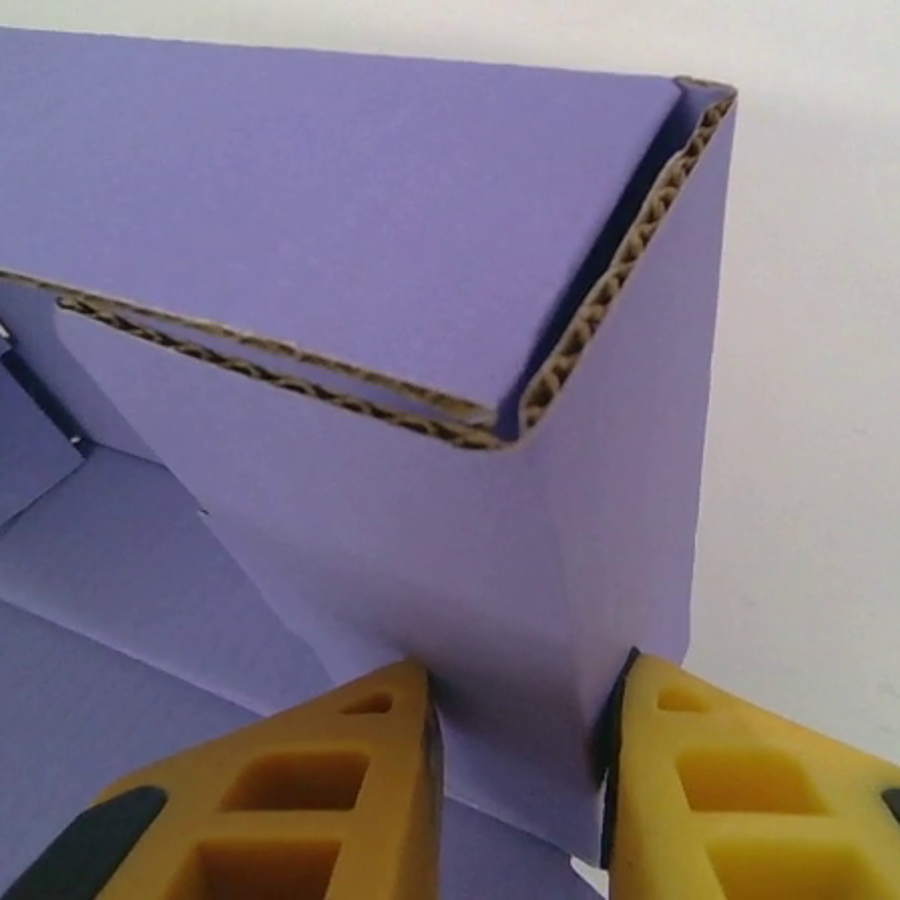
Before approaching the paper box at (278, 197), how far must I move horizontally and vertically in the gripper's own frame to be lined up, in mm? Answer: left 24 millimetres, up 59 millimetres
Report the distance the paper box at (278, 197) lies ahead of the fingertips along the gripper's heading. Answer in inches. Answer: 0.3 inches
